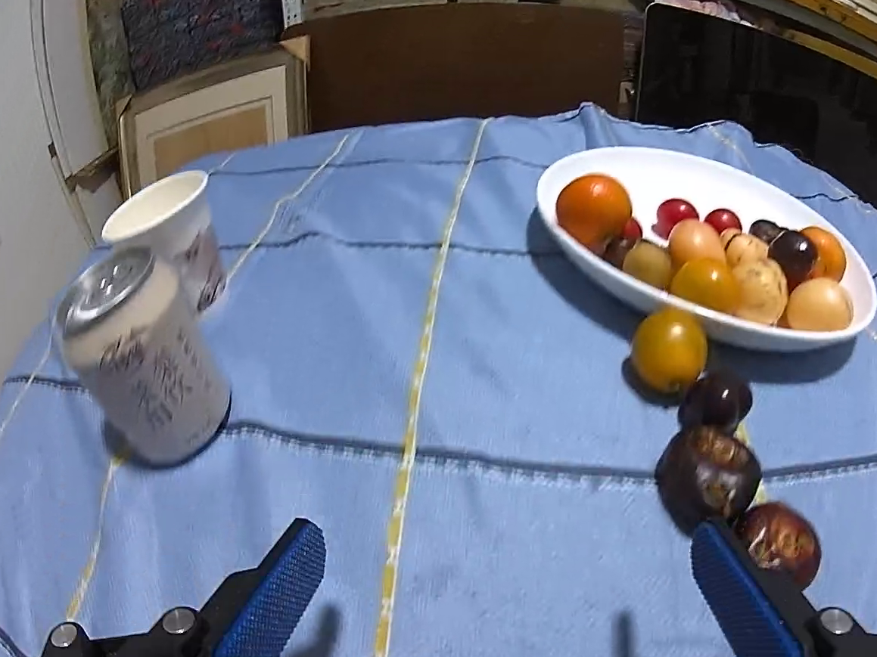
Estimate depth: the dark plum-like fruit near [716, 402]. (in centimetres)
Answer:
19.2 cm
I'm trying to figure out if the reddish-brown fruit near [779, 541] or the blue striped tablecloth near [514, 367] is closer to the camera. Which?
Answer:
the reddish-brown fruit
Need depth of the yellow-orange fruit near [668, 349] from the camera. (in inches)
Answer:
8.0 in
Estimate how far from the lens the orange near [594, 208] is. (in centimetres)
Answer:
24.2 cm
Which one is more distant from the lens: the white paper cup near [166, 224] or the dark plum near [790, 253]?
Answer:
the dark plum
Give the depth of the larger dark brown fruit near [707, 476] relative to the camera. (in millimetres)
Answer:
168 mm
